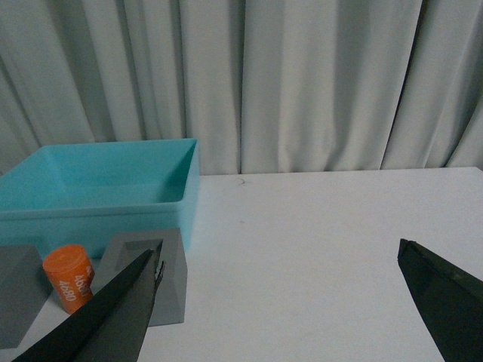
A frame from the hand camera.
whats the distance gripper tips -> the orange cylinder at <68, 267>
The Euclidean distance from the gripper fingertips to the orange cylinder at <68, 267> is 33.3 centimeters.
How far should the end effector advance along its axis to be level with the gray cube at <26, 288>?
Along the gripper's pointing direction, the gray cube at <26, 288> lies ahead of the fingertips by 17.6 centimeters.
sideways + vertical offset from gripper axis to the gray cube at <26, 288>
The sideways and vertical offset from the gripper's axis to the gray cube at <26, 288> is 27.4 centimeters left and 22.3 centimeters down.
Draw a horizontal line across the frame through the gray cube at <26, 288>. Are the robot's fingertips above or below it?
The robot's fingertips appear above the gray cube at <26, 288> in the frame.
